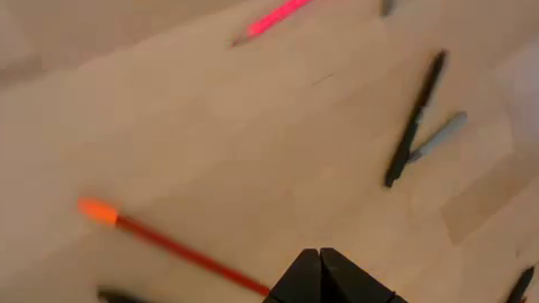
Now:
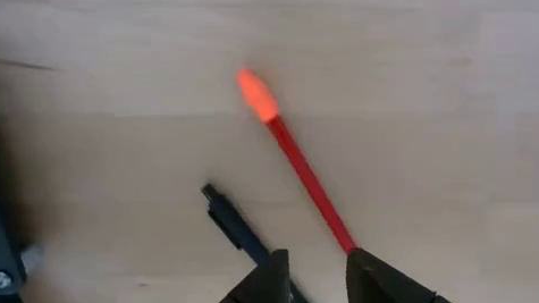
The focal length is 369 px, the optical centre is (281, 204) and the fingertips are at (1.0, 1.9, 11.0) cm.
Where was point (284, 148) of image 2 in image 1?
[143, 235]
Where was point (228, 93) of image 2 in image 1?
[78, 219]
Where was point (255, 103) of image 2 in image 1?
[100, 216]
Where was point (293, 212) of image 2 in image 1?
[174, 274]
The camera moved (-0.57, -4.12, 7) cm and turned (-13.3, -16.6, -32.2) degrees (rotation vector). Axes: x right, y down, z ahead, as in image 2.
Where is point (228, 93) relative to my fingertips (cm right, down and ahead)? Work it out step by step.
In image 1: (78, 219)
Lens distortion: small
Without the rotation = (78, 219) rotated by (13.3, 16.6, 32.2) degrees = (235, 62)
Disparity in y = 62 - 93 = -31 px
Pixels from centre = 62 - 204 = -142 px
Depth = (focal length * move down - pixels from centre * move ahead) / disparity = (369 * (-4.12) - (-142) * 7) / (-31) = (-1520.28 - (-994)) / (-31) = -526.28 / (-31) = 17.0 cm
Right of the camera = (x - centre x) * depth / focal length = (228 - 281) * 17.0 / 369 = -2.4 cm
Down from the camera = (y - centre y) * depth / focal length = (93 - 204) * 17.0 / 369 = -5.1 cm
From the fingertips = (right, down, depth) - fingertips = (-2.4, -5.1, 17.0) - (1.0, 1.9, 11.0) = (-3.4, -7.0, 6.0) cm
If I closed now, would that point be between the fingertips? no
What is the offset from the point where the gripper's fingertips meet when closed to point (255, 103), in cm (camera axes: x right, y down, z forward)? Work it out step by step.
In image 1: (100, 216)
Lens distortion: small
Without the rotation = (100, 216) rotated by (13.3, 16.6, 32.2) degrees = (252, 69)
Disparity in y = 69 - 103 = -34 px
Pixels from centre = 69 - 204 = -135 px
Depth = (focal length * move down - pixels from centre * move ahead) / disparity = (369 * (-4.12) - (-135) * 7) / (-34) = (-1520.28 - (-945)) / (-34) = -575.28 / (-34) = 16.9 cm
Right of the camera = (x - centre x) * depth / focal length = (255 - 281) * 16.9 / 369 = -1.2 cm
Down from the camera = (y - centre y) * depth / focal length = (103 - 204) * 16.9 / 369 = -4.6 cm
From the fingertips = (right, down, depth) - fingertips = (-1.2, -4.6, 16.9) - (1.0, 1.9, 11.0) = (-2.2, -6.5, 5.9) cm
If I closed now, would that point be between the fingertips? no
